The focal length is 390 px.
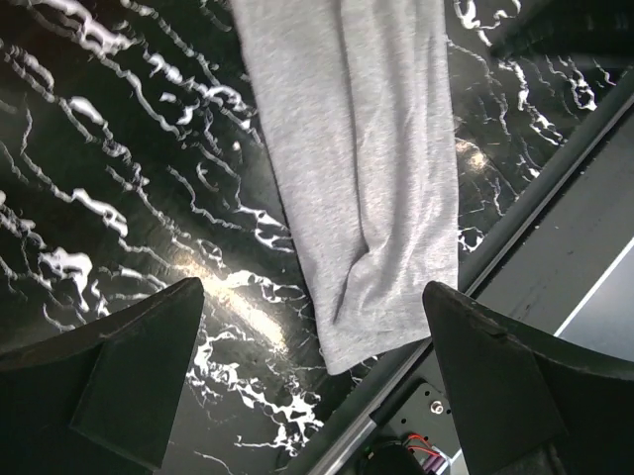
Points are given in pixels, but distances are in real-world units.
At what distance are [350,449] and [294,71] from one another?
1.295ft

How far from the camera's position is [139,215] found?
1.090ft

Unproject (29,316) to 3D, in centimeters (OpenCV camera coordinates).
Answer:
(-24.3, 6.3, 32.1)

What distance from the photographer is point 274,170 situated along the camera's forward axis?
0.352m

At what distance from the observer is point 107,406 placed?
0.272 ft

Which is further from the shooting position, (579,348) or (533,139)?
(533,139)

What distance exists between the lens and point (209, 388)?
37.2 centimetres

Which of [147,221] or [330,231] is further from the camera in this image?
[330,231]

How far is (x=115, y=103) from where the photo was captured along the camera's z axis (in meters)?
0.314

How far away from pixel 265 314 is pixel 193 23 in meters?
0.265

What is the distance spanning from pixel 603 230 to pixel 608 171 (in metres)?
0.070

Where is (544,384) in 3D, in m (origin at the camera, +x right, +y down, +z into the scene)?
(0.043, 0.027, 0.073)

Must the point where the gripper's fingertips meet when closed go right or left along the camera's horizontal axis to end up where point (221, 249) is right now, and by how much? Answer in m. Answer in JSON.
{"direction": "left", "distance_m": 0.087}

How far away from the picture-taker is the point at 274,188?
36.0 cm

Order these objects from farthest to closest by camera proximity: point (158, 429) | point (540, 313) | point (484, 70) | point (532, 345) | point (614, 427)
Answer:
1. point (540, 313)
2. point (484, 70)
3. point (158, 429)
4. point (532, 345)
5. point (614, 427)

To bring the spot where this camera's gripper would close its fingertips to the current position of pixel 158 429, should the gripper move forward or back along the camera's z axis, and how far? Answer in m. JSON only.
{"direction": "back", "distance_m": 0.040}

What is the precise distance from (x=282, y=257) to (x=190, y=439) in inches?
7.90

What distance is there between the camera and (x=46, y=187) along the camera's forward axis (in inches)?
12.22

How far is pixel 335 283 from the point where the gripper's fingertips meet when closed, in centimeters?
24.1

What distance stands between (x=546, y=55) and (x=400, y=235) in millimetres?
257

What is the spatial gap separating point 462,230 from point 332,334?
0.594 feet

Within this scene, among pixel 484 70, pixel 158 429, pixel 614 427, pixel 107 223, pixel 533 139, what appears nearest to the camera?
pixel 614 427

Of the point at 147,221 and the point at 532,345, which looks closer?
the point at 532,345

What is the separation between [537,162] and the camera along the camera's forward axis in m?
0.431

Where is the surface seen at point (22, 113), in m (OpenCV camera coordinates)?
(-0.232, -0.100, 0.299)

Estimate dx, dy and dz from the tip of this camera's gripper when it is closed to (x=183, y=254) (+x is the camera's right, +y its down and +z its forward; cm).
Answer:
(-11.9, -0.7, 19.8)

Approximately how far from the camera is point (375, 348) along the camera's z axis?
402mm
